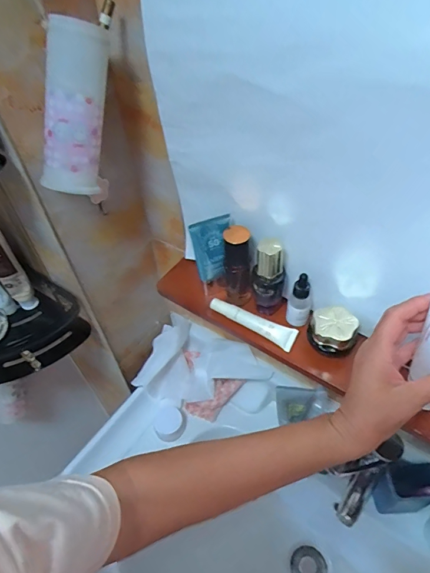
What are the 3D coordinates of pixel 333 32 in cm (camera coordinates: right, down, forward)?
(8.9, -19.1, 28.8)

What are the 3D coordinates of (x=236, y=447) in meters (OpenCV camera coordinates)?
(0.020, 0.151, 0.359)

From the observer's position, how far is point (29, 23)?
386 mm

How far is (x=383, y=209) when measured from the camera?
354 mm

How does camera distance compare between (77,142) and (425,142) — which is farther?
(77,142)

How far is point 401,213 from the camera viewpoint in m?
0.344

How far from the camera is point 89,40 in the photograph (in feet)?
1.201

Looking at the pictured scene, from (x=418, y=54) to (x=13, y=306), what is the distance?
0.636 m

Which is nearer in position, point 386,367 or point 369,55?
point 369,55

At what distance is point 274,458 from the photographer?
346 mm

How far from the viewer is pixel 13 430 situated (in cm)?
77.3

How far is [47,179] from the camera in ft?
1.337

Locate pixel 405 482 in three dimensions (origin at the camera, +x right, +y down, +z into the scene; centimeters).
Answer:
(28.5, 29.4, 57.2)

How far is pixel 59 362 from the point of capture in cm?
75.8

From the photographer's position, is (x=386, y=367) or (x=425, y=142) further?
(x=386, y=367)

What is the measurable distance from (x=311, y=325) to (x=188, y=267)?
0.675 feet

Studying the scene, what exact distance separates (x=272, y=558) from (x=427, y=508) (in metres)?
0.276

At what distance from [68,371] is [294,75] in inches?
27.20

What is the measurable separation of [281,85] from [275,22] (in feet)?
0.149

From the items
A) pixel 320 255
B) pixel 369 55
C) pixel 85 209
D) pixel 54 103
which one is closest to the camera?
pixel 369 55

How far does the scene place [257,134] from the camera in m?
0.369

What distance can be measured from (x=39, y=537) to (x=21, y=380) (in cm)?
54.6

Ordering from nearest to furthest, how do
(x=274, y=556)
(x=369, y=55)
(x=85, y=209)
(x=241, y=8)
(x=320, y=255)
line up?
(x=369, y=55) → (x=241, y=8) → (x=320, y=255) → (x=85, y=209) → (x=274, y=556)
